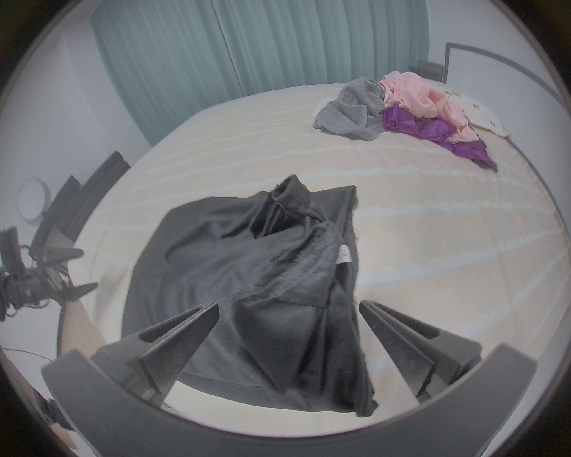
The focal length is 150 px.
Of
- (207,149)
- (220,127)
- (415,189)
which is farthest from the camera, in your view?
(220,127)

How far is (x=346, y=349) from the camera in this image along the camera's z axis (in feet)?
0.290

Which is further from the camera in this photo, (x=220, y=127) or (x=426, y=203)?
(x=220, y=127)

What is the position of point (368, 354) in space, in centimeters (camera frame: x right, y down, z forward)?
(6.8, 10.3, 9.5)

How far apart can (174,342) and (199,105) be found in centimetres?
199.2

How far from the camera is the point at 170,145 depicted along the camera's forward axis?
55.2 cm

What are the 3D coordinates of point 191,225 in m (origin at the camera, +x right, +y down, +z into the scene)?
(-0.124, -0.004, 0.187)

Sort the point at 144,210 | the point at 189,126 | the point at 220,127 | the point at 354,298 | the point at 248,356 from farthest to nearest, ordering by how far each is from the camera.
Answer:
the point at 189,126 > the point at 220,127 > the point at 144,210 > the point at 354,298 > the point at 248,356

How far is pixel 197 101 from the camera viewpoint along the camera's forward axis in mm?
1190

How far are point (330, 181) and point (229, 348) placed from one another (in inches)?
8.83

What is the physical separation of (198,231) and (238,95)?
5.345 ft

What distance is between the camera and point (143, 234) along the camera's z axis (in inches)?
9.18

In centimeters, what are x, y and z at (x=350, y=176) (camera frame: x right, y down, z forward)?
(9.5, -7.7, 20.9)

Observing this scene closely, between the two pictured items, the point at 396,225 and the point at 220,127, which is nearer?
the point at 396,225

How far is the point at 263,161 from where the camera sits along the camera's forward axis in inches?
10.65

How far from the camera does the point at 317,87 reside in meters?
0.697

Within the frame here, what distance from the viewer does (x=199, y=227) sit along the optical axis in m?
0.181

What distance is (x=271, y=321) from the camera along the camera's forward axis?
11.3cm

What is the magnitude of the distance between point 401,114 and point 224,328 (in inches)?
18.27

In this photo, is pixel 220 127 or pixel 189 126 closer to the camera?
pixel 220 127

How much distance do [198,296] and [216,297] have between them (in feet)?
0.078

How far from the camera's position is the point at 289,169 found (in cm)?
24.3

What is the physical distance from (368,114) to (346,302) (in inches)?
13.77
